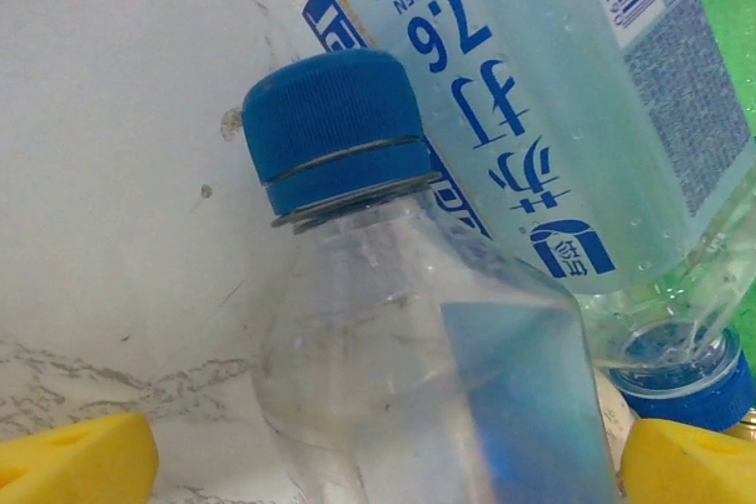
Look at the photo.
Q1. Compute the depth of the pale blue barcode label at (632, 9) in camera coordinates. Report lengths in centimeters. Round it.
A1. 8 cm.

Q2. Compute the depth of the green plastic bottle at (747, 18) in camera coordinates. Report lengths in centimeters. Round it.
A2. 12 cm.

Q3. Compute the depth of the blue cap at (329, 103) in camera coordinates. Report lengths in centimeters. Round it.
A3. 8 cm.

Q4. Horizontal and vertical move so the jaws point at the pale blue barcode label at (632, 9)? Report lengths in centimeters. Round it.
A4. 4 cm to the right / 7 cm up.

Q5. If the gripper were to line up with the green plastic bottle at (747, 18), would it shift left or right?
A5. Right.

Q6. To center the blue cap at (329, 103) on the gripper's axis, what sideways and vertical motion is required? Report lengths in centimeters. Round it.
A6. 1 cm to the left / 6 cm up.

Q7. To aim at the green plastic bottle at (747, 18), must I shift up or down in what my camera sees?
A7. Up.

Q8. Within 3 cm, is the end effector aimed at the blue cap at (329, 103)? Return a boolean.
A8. False

